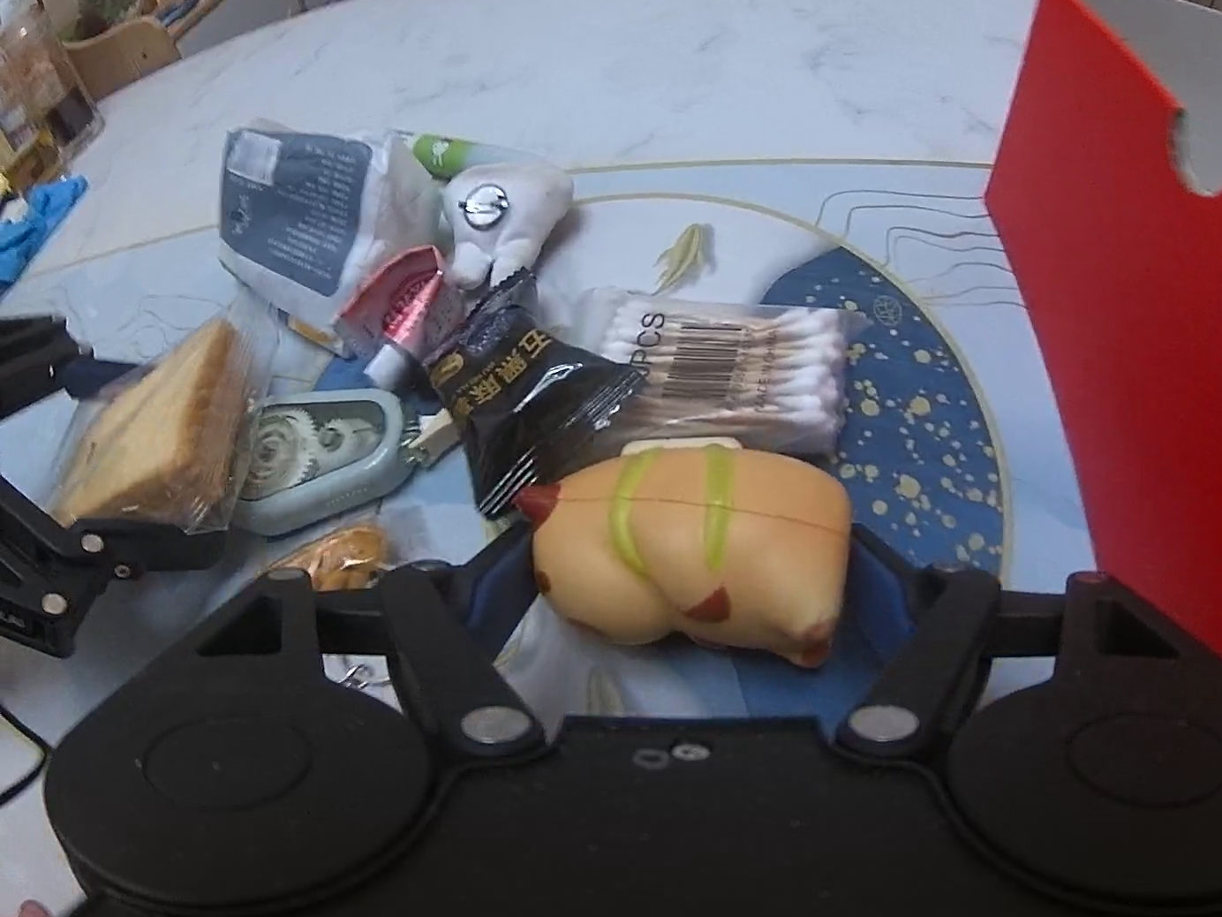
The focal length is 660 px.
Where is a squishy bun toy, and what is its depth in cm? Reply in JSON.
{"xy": [698, 530], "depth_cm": 11.8}
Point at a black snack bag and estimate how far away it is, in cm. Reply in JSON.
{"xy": [531, 405], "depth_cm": 17.3}
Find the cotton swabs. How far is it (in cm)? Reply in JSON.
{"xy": [716, 361], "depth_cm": 18.9}
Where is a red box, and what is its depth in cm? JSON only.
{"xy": [1175, 326], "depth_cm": 13.0}
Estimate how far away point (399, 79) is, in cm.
35.6
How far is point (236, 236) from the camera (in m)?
0.228
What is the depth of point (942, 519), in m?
0.182
